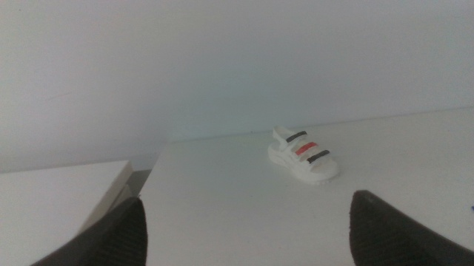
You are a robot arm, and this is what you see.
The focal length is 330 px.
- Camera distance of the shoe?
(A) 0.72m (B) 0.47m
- B
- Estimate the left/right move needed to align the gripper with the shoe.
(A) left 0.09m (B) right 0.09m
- B
